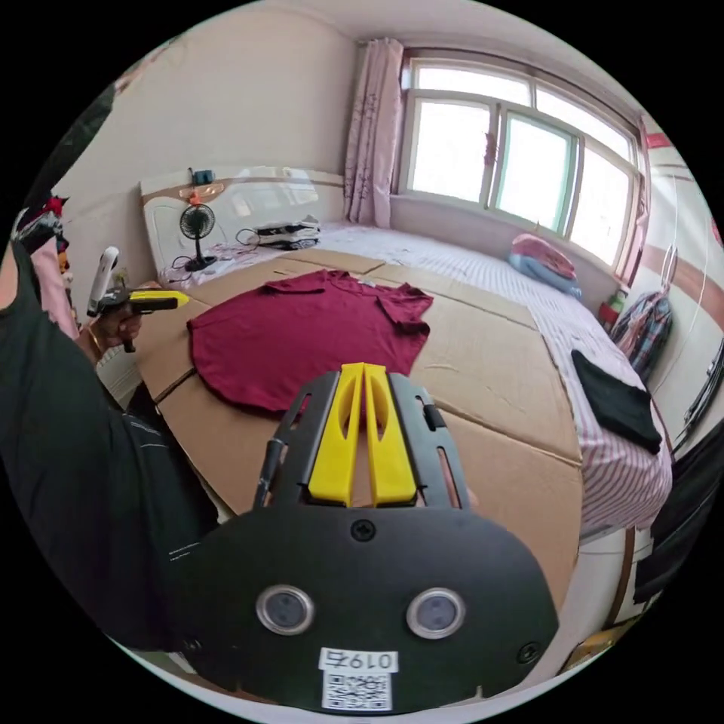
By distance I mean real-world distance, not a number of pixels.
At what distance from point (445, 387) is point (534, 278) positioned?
249.2 centimetres

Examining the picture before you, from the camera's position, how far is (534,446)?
0.34 m

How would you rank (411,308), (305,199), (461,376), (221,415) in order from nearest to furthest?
(221,415), (461,376), (411,308), (305,199)

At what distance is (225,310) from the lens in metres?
0.66

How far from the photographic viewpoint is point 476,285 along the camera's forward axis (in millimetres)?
1260

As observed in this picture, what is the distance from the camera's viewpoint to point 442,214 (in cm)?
247.9

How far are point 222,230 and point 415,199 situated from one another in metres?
2.60

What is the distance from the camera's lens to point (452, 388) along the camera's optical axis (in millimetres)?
465

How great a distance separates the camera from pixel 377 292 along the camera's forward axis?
0.85m

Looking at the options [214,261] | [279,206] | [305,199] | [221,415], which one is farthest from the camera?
[305,199]

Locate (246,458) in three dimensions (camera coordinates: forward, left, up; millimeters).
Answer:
(317, 197, -158)

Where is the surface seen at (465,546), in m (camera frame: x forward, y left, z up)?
(0.039, -0.027, -0.046)

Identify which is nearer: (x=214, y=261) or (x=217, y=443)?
(x=217, y=443)

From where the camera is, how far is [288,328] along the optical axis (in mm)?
600

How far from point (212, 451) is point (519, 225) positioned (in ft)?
12.07

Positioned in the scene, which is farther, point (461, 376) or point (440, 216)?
point (440, 216)

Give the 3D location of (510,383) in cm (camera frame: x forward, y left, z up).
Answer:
(48.8, -40.1, -4.6)

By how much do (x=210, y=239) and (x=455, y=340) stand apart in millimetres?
2107

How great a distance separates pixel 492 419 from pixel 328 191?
3.37m

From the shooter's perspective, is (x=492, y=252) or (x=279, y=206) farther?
(x=492, y=252)

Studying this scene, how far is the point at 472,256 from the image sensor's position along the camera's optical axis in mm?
2070

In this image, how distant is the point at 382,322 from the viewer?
0.66m

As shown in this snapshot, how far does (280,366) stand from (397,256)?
154.9cm
